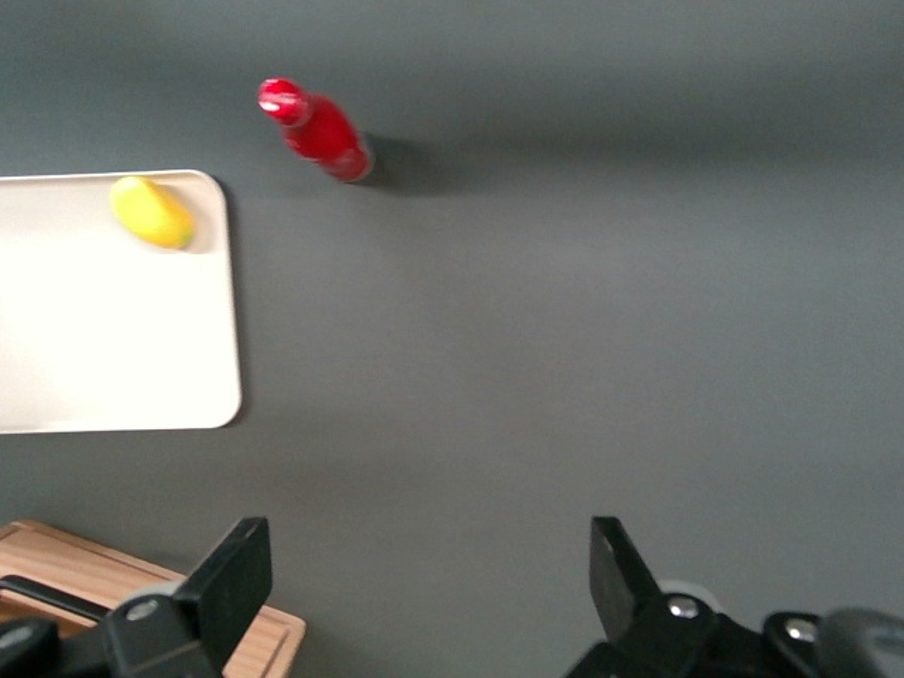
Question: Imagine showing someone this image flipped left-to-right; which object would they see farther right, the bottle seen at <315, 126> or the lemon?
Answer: the lemon

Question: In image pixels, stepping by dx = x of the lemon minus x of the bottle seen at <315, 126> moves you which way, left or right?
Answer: left

